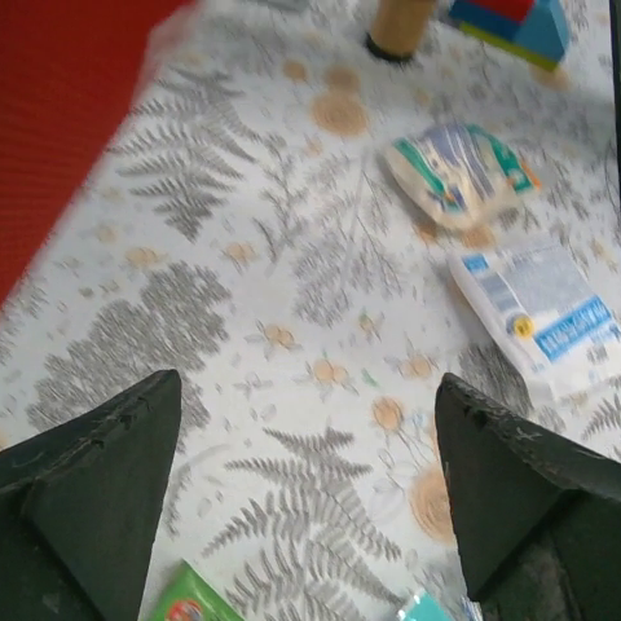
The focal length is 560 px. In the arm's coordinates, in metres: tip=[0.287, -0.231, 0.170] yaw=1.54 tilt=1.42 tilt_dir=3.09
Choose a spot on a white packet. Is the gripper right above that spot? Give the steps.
White packet: pixel (558, 335)
Where the gripper would land: (256, 509)
Gap right in the picture ≈ 0.178 m
Gap up in the picture ≈ 0.105 m
Picture right, in the arm's axes = (cos(yaw), sin(yaw)) = (cos(1.54), sin(1.54)) = (0.031, 1.000)
Picture up, in the arm's axes = (-sin(yaw), cos(yaw)) = (-1.000, 0.031)
Move = gap right × picture right + gap up × picture up = 0.178 × (0.031, 1.000) + 0.105 × (-1.000, 0.031) = (-0.099, 0.181) m
New position = tip + move = (0.287, -0.231) + (-0.099, 0.181) = (0.188, -0.050) m
Length of the move = √((-0.099)² + 0.181²) = 0.206 m
Lined up (within 0.02 m)? 0.206 ≥ 0.02, so no
